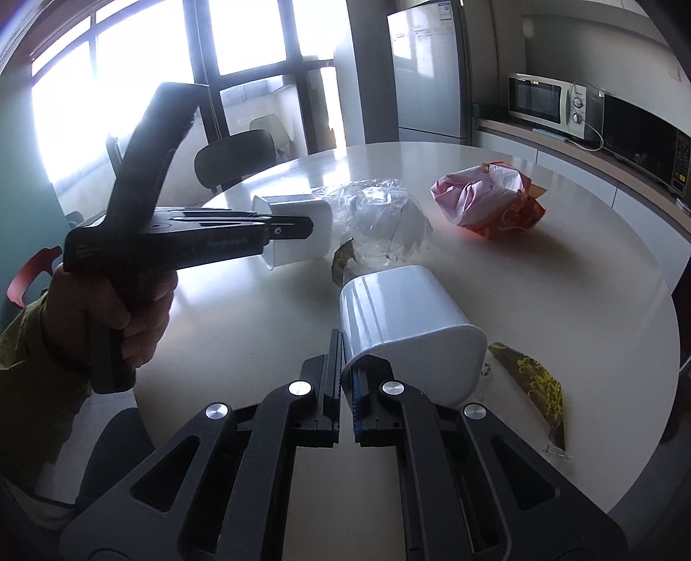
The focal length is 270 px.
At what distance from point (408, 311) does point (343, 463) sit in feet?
0.29

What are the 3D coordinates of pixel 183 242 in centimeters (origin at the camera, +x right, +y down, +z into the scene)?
(-7.5, -1.4, 10.8)

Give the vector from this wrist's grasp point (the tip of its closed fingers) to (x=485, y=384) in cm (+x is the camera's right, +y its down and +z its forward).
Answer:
(8.5, 3.1, 0.5)

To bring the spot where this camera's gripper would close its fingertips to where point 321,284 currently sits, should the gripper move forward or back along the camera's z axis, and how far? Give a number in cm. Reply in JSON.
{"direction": "forward", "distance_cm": 9.7}

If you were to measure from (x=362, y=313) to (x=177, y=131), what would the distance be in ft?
0.42

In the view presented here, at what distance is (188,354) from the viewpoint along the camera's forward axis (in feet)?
0.59

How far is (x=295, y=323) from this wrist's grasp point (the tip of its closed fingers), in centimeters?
7.5

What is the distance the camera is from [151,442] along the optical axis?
118mm

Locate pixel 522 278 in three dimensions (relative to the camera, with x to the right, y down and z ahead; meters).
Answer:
(0.160, 0.005, 0.197)

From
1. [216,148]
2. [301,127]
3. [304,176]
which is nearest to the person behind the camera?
[304,176]

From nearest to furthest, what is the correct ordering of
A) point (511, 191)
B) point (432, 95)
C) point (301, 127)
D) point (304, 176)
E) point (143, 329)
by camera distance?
1. point (143, 329)
2. point (511, 191)
3. point (304, 176)
4. point (432, 95)
5. point (301, 127)

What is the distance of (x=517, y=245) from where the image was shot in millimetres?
236

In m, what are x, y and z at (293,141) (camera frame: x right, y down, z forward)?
(-0.472, -1.265, 2.308)

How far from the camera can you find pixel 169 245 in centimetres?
10.4

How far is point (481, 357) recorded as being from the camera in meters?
0.10

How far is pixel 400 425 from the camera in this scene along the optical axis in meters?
0.07

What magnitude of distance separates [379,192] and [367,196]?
0.48 inches

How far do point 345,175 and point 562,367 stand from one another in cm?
43.1

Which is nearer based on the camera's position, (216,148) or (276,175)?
(276,175)

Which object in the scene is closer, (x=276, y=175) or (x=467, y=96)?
(x=276, y=175)

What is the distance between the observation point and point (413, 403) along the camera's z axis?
7.1cm

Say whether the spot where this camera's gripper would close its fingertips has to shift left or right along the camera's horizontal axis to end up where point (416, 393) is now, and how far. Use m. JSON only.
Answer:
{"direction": "right", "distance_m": 0.022}

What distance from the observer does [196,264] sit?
11.5 centimetres

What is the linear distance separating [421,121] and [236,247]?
1504mm

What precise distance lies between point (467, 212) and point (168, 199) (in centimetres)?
247.3

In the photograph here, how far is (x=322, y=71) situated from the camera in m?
1.64

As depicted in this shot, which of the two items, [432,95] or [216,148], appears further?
[216,148]
